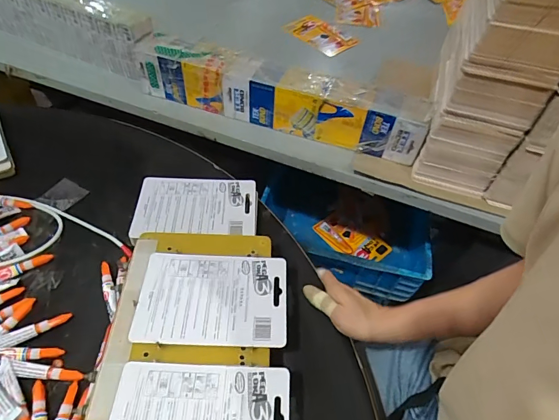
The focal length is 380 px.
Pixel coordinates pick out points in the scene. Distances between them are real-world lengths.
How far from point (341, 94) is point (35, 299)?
0.524 metres

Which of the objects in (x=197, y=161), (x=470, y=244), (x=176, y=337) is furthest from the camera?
(x=470, y=244)

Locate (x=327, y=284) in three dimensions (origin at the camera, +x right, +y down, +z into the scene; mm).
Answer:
(63, 96, 495)

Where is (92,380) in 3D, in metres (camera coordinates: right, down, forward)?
(-0.189, 0.172, 0.383)

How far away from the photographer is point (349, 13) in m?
1.064

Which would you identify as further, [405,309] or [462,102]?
[462,102]

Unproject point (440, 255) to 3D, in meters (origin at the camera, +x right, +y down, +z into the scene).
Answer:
(0.319, 0.090, 0.753)

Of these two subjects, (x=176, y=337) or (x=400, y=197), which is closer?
(x=176, y=337)

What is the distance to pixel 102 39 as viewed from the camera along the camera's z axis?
2.374 ft

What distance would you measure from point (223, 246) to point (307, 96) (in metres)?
0.294

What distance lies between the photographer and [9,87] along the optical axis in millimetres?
1161

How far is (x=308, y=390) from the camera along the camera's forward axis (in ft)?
1.360

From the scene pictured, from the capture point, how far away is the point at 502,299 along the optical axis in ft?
1.320

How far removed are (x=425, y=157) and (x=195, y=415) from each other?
0.483 metres

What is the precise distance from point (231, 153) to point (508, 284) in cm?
49.4

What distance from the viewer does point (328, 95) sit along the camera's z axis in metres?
0.625

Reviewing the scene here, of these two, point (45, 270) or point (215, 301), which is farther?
point (45, 270)

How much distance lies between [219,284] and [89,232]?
21.3 centimetres

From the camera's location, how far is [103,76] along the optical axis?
80.8 cm

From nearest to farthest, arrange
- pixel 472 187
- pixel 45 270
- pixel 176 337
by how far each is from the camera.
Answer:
pixel 176 337 < pixel 45 270 < pixel 472 187

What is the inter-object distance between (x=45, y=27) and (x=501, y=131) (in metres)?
0.855

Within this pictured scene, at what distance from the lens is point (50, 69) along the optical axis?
850 millimetres

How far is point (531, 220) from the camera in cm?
32.9
